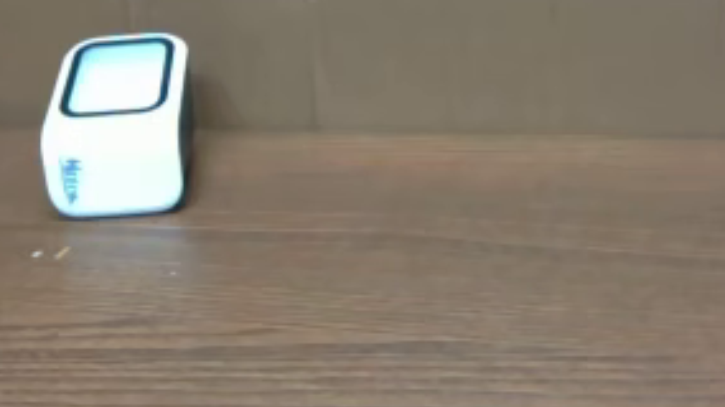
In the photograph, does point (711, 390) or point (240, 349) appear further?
point (240, 349)

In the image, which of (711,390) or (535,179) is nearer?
(711,390)

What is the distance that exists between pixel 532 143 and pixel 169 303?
0.29 m

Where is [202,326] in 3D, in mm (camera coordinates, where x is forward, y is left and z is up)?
(429, 83, -64)

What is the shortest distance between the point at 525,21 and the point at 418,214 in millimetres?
170

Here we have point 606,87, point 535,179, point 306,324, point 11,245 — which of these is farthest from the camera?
point 606,87

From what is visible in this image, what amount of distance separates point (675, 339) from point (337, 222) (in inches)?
8.31

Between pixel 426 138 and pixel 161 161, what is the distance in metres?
0.20

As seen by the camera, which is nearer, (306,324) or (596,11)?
(306,324)

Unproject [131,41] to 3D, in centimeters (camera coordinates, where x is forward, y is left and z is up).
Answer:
(58.7, 16.7, 11.7)

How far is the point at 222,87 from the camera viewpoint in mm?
658

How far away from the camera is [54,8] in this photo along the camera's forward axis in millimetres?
653

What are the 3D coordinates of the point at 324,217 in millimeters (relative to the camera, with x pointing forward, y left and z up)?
(525, 24, -9)

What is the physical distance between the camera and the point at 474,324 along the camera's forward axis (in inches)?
16.53

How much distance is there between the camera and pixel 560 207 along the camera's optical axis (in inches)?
20.56

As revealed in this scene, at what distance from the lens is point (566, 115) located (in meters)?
0.61

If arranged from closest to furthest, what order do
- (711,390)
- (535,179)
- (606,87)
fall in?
(711,390) → (535,179) → (606,87)

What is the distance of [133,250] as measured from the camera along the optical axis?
19.78 inches

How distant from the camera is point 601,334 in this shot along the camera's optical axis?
40.9 centimetres

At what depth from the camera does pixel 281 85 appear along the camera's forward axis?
0.65 meters

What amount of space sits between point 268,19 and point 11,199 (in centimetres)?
22.8

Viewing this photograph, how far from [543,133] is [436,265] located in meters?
0.20

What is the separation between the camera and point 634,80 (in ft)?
1.94
